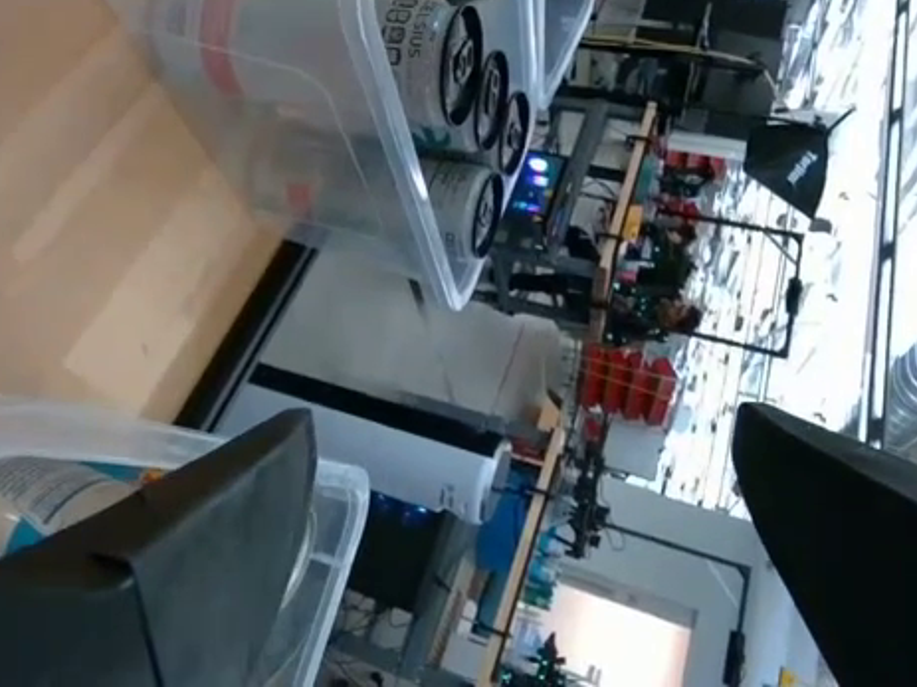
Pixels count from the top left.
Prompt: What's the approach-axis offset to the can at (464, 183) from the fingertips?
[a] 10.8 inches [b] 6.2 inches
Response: a

